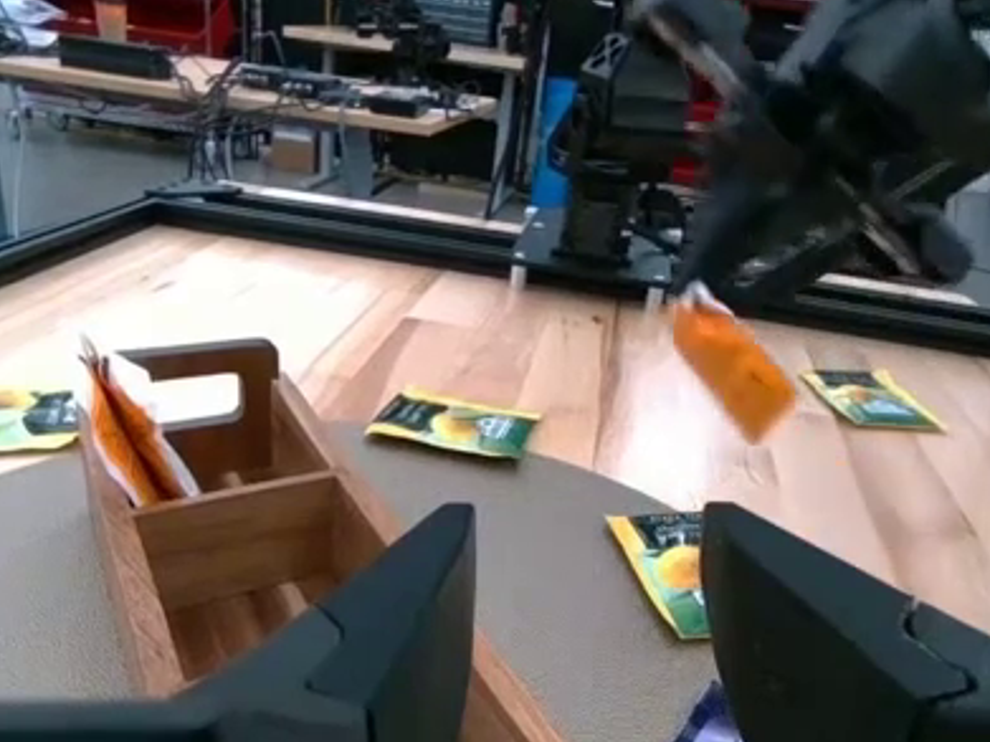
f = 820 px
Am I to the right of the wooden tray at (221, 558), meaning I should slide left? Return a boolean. True
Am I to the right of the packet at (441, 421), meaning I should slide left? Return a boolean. True
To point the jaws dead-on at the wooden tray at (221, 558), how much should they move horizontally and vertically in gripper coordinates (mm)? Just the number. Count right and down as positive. [-105, 80]
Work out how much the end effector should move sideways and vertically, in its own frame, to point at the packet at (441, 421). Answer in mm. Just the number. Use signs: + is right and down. [-50, 95]
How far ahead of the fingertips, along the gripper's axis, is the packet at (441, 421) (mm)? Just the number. 288
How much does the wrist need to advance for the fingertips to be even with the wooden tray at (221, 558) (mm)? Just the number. 131
